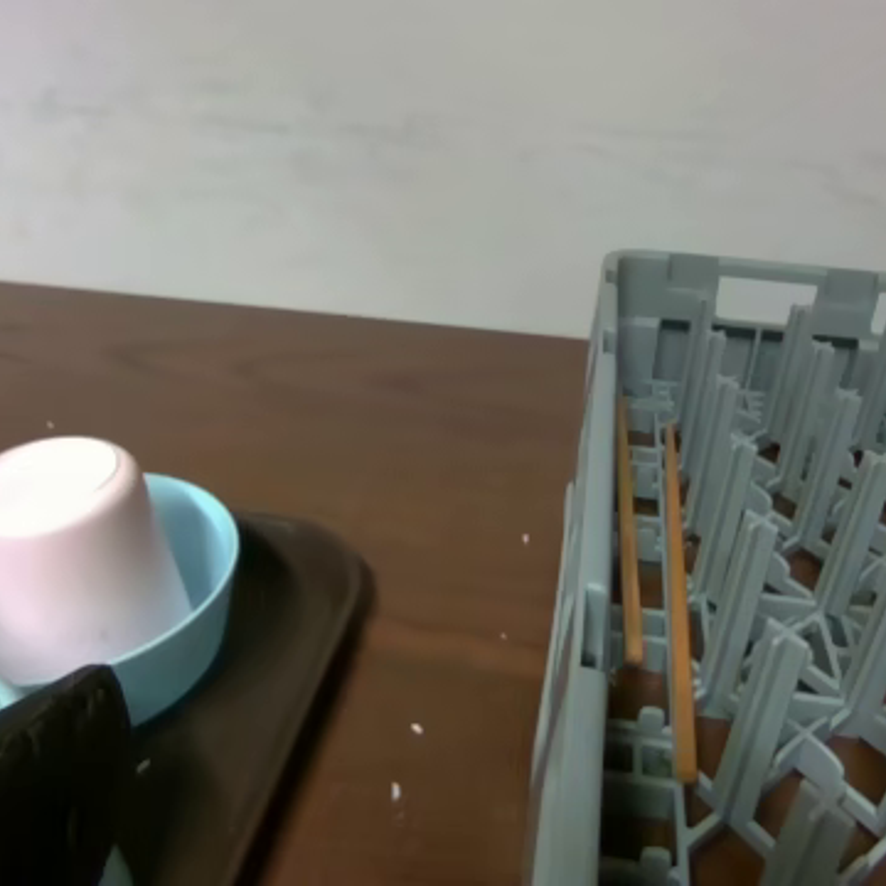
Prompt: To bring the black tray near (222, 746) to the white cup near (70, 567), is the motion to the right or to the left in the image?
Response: left

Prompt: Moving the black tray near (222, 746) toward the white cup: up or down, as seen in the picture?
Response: up

